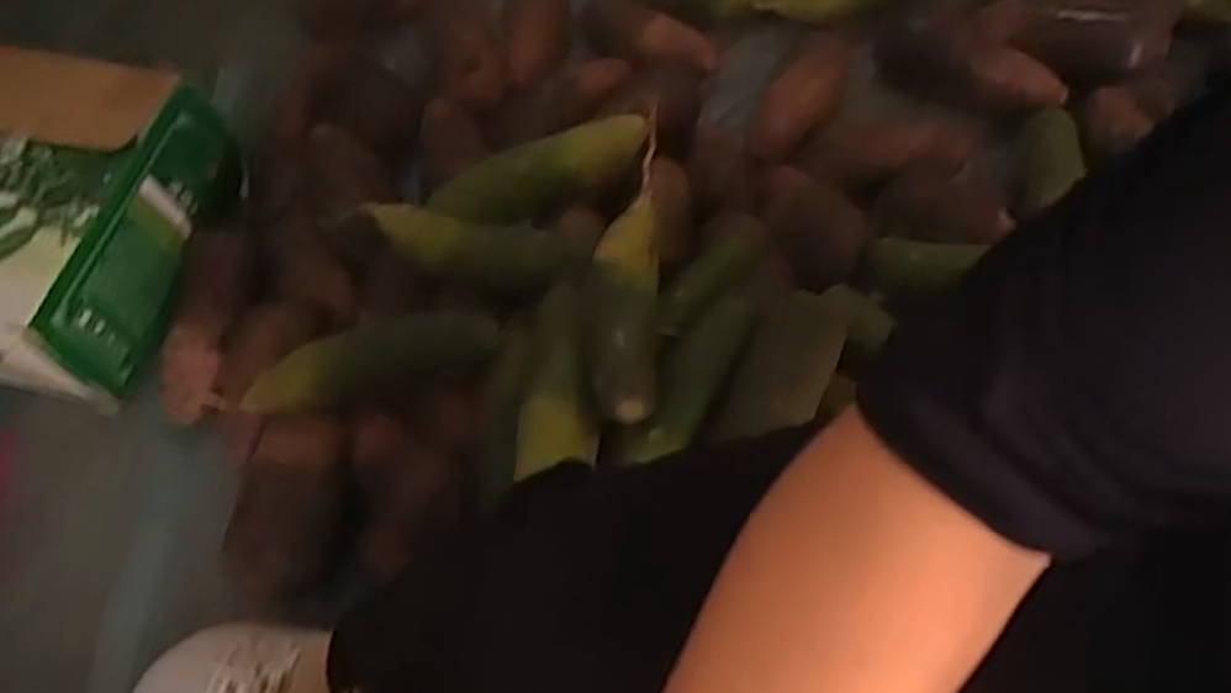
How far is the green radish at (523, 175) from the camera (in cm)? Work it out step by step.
Edges: (427, 208), (648, 134)
True size ≈ 19.8 cm
Size in the image = √((648 − 427)² + (208 − 134)²) = 233 px
Focal length ≈ 900 px
Distance = focal length × true size ÷ size in the image = 900 × 19.8 ÷ 233 = 76.5 cm
